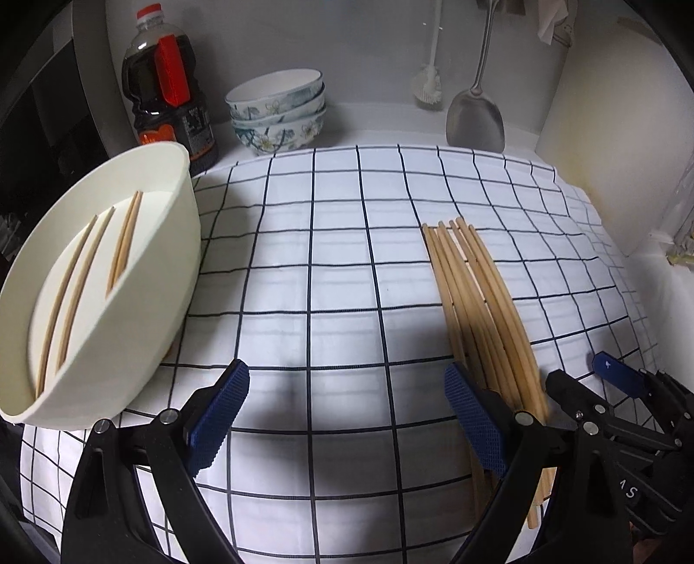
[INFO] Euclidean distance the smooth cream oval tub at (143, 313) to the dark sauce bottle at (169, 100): 0.26 m.
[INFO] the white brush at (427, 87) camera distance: 0.29 m.
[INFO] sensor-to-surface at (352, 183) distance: 0.25 m.
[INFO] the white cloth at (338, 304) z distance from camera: 0.18 m.
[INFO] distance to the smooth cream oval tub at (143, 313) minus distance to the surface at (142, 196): -0.11 m.
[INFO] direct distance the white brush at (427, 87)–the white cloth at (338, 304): 0.34 m.
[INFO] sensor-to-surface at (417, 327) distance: 0.17 m.
